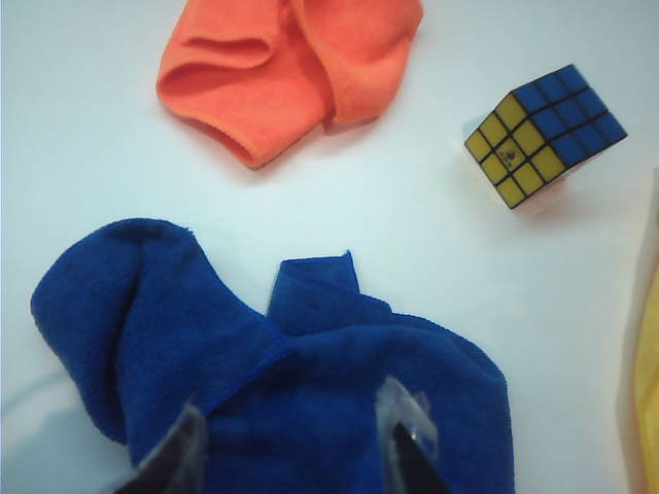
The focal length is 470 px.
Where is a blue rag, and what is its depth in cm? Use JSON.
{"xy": [299, 381], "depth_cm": 22.3}
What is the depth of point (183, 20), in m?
0.295
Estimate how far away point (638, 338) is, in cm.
30.7
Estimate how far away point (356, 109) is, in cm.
28.8
